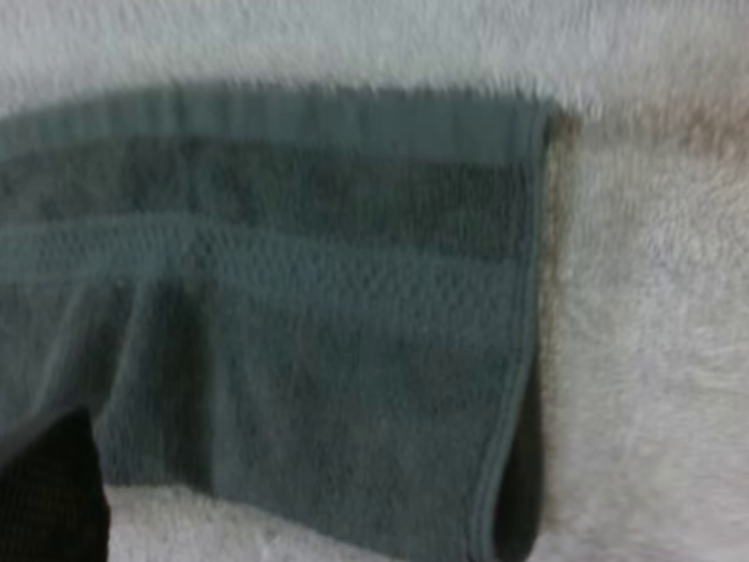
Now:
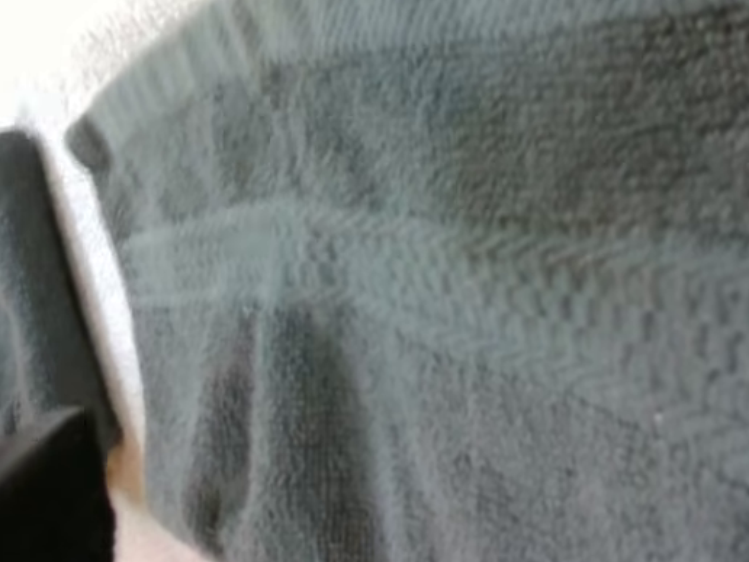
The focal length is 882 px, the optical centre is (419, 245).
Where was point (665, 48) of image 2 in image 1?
[434, 173]
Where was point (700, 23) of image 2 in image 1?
[450, 167]
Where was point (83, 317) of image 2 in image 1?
out of view
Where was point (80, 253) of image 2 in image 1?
out of view
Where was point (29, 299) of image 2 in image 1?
out of view
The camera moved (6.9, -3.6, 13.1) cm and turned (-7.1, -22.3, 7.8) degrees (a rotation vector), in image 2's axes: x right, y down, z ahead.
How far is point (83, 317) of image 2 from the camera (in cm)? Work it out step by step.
Same point in image 1: out of view, so can't triangulate
Estimated depth ≈ 40.9 cm
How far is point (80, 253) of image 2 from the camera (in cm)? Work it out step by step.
Same point in image 1: out of view, so can't triangulate
Estimated depth ≈ 38.3 cm
